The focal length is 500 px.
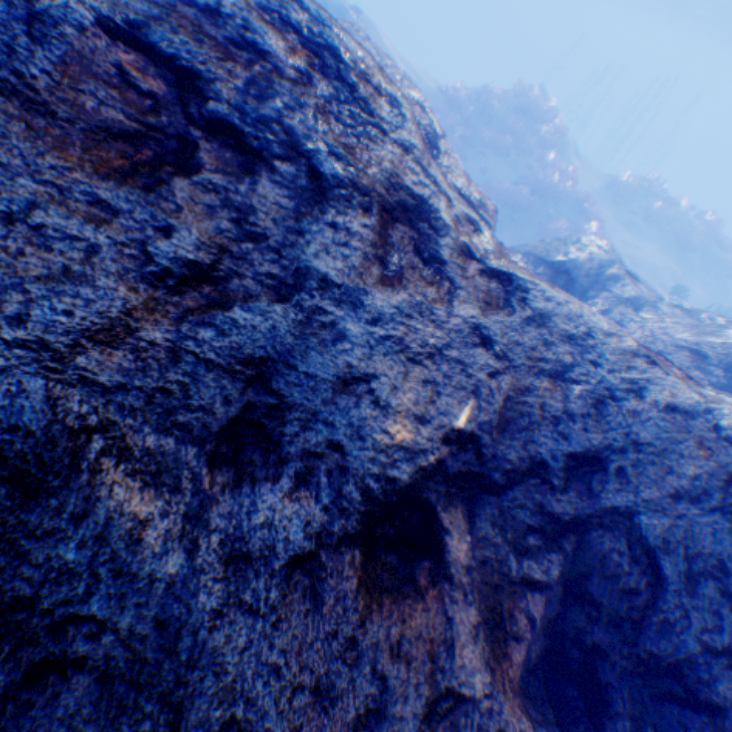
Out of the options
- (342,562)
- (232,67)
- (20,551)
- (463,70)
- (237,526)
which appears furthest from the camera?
(463,70)

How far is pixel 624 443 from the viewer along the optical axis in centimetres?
398

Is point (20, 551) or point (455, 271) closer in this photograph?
point (20, 551)

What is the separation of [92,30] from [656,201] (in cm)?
2823

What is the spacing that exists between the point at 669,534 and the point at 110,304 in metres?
3.92

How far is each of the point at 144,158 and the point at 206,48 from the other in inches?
35.3

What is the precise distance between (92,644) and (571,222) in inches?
923

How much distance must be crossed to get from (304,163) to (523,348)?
2.10 m

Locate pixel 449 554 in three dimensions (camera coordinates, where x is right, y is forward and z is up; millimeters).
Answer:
(472, 3032, -1099)

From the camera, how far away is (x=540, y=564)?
11.4 ft

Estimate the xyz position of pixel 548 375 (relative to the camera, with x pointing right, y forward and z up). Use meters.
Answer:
(1.35, 3.90, -0.06)

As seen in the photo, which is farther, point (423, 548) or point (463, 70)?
point (463, 70)

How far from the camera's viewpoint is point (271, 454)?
2504 mm

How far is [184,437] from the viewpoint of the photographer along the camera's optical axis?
221 centimetres

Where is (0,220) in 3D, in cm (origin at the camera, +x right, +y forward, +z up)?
(-151, 188, 60)

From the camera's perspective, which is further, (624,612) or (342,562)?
(624,612)

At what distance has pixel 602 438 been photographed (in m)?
3.93

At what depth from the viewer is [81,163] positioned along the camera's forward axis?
7.06 ft

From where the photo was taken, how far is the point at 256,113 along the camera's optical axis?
277 centimetres

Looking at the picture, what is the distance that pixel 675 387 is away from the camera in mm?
4364

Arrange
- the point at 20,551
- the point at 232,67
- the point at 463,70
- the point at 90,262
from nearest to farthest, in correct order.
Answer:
the point at 20,551 → the point at 90,262 → the point at 232,67 → the point at 463,70

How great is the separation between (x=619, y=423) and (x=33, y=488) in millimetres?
3876

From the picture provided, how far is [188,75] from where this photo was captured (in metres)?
2.60
